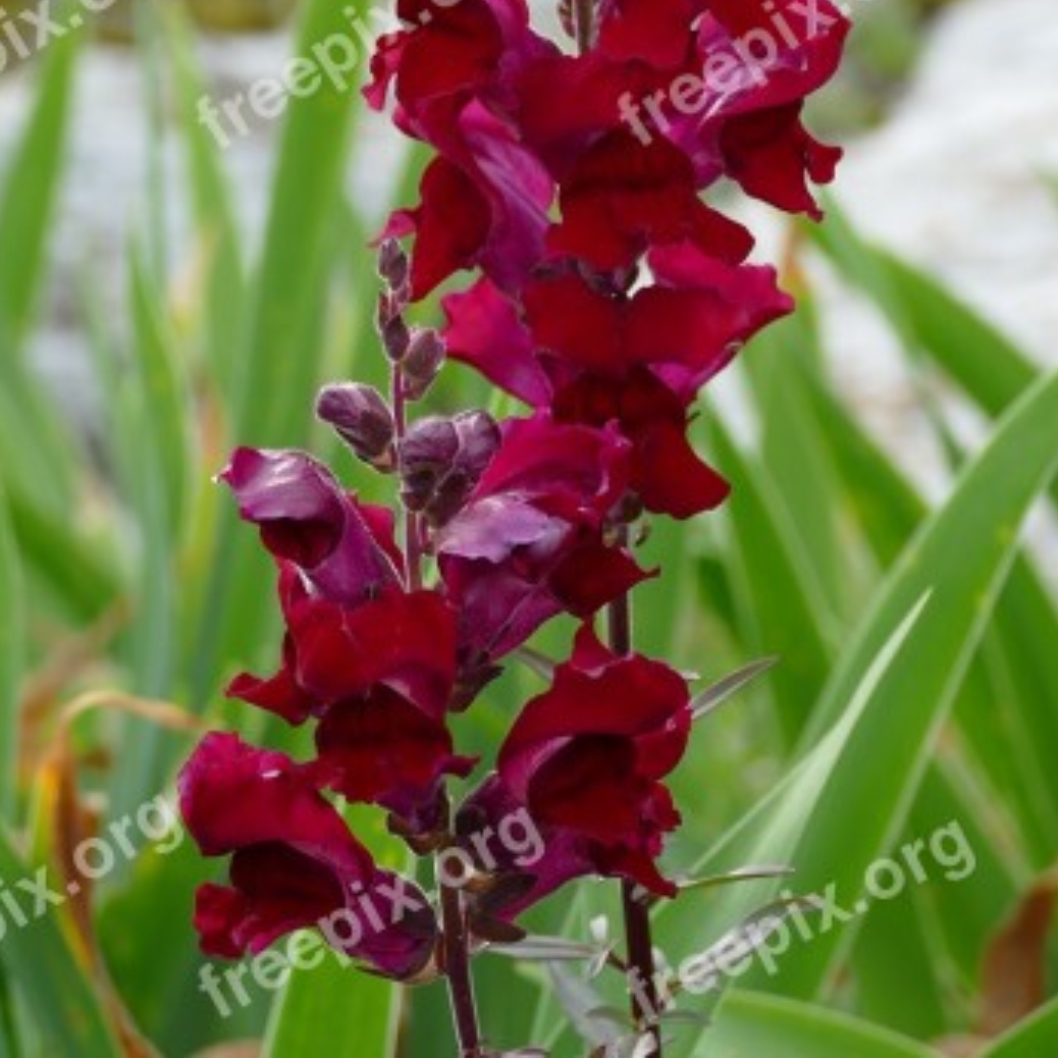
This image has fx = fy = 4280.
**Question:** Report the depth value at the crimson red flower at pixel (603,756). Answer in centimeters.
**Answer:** ~64.4 centimeters

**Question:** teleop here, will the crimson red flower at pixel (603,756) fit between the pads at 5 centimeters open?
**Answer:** Yes

